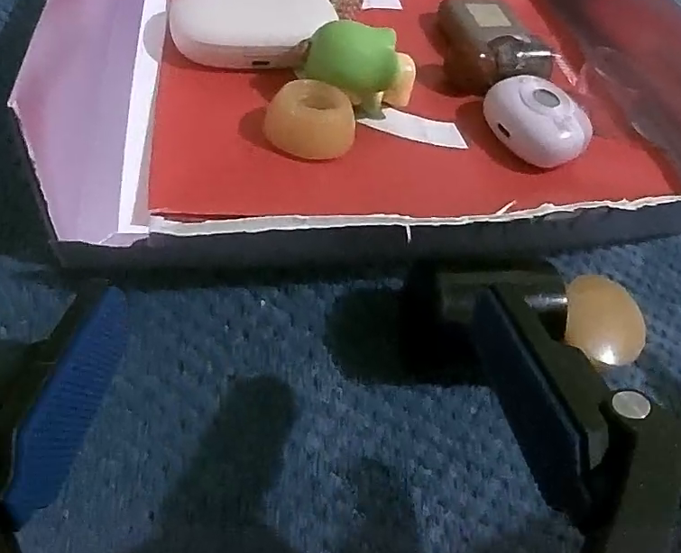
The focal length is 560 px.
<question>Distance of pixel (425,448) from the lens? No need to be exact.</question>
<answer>Somewhere near 6 inches.</answer>
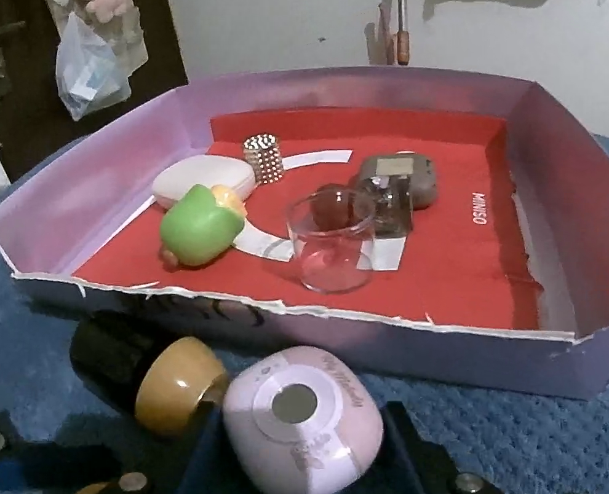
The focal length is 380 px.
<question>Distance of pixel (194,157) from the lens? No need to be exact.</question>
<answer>Somewhere near 11 inches.</answer>
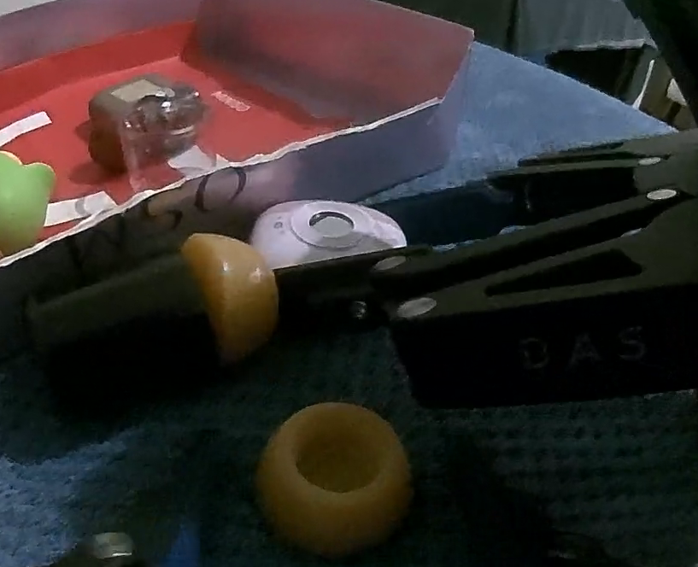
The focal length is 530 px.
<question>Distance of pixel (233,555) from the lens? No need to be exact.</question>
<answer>Somewhere near 4 inches.</answer>
